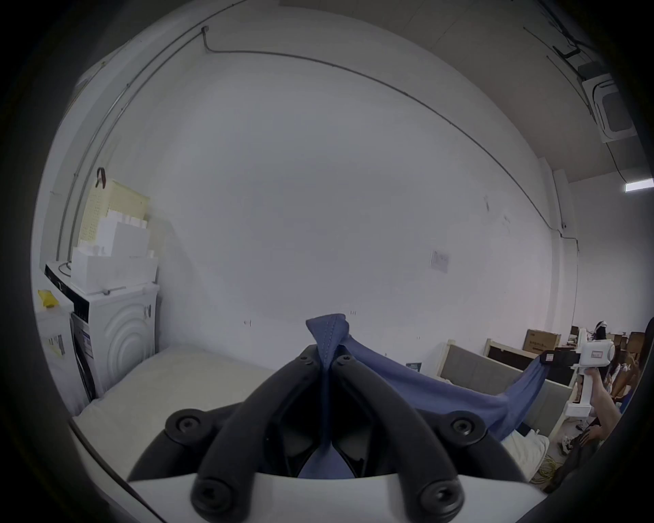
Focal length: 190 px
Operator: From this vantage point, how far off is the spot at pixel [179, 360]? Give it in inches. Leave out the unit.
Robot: 29.4
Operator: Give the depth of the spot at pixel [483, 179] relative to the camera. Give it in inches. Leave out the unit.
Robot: 66.3
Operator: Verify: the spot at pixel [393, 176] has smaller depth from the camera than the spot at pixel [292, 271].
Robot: no
